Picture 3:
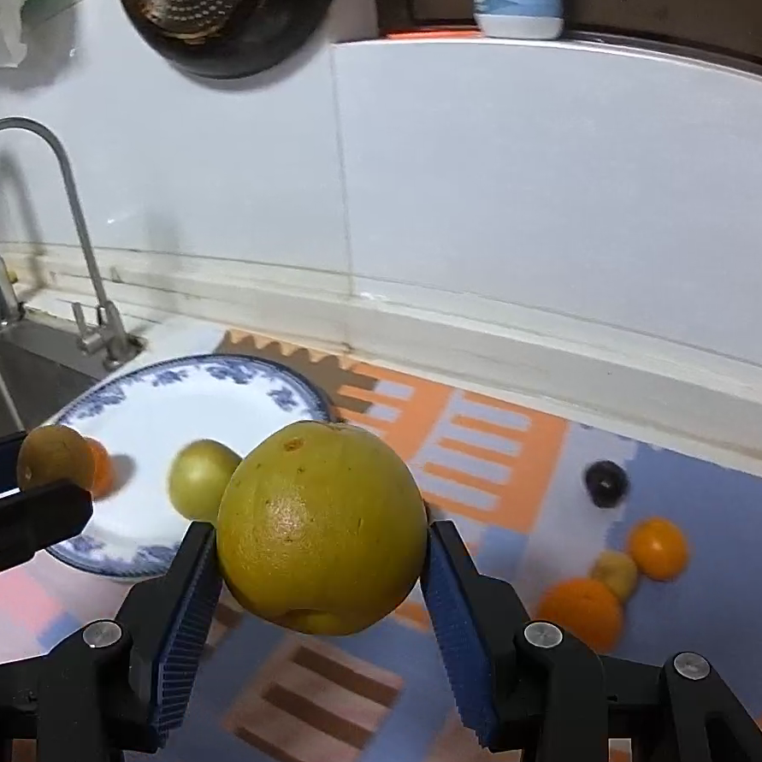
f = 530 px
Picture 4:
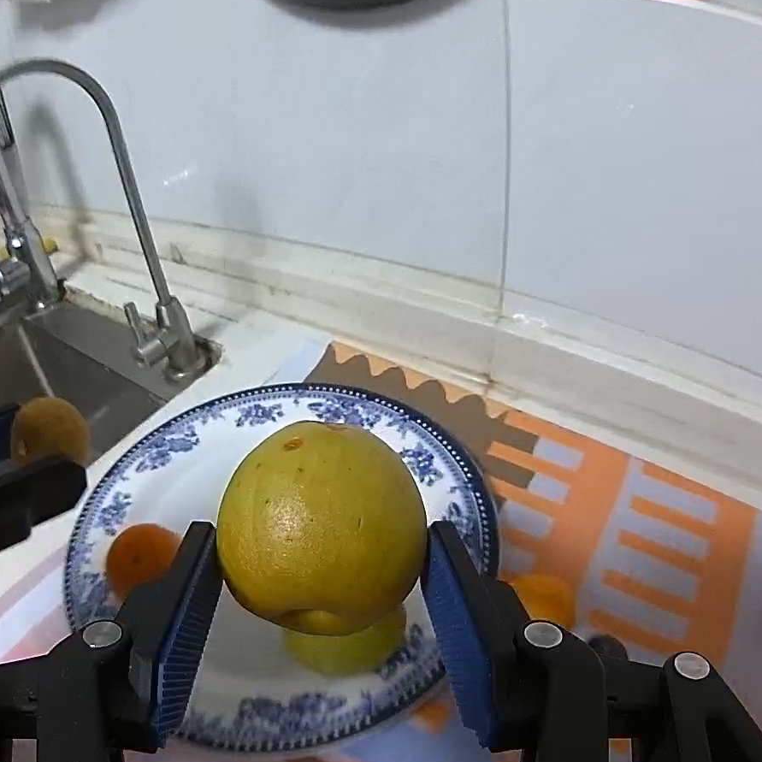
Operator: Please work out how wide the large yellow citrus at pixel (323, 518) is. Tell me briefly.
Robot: About 4.5cm.
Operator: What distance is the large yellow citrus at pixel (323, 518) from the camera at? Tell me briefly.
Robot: About 10.1cm from the camera.
